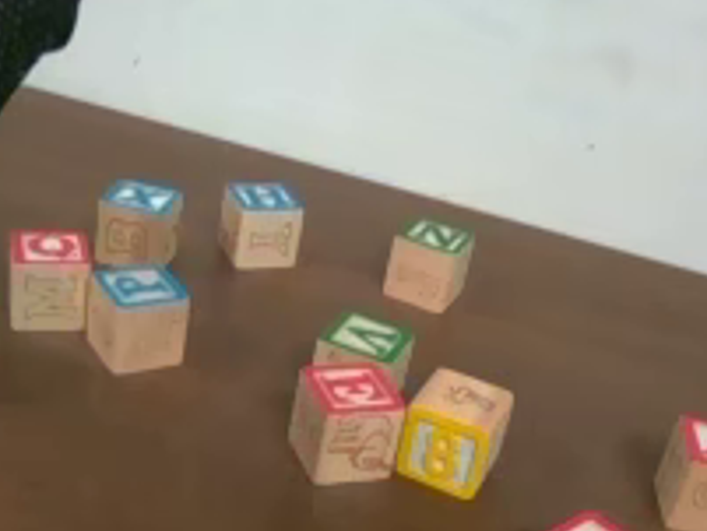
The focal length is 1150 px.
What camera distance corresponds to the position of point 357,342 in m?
0.433

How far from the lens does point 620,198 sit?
0.620 m

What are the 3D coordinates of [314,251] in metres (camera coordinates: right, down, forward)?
(-0.020, -0.006, 0.561)

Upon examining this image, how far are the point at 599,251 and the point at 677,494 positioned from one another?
0.747ft

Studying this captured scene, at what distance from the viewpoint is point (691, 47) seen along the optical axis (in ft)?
1.909

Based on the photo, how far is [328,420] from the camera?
390mm

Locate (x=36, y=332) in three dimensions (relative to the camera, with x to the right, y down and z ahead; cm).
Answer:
(-12.9, 2.7, 45.5)

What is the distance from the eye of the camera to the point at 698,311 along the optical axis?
1.900 feet

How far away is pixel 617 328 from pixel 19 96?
37.0 centimetres

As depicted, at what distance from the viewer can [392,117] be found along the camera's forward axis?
2.098ft

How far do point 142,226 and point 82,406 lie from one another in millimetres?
109

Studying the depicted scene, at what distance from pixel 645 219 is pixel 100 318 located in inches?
12.35

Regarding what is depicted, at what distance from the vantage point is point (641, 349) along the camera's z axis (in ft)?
1.742

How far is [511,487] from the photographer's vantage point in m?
0.420

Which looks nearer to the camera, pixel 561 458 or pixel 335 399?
pixel 335 399

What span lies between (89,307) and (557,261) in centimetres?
25.9

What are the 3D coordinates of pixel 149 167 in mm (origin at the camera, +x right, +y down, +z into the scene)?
(-111, -53, 618)

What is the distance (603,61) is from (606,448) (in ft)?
0.747

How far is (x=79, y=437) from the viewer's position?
15.71 inches
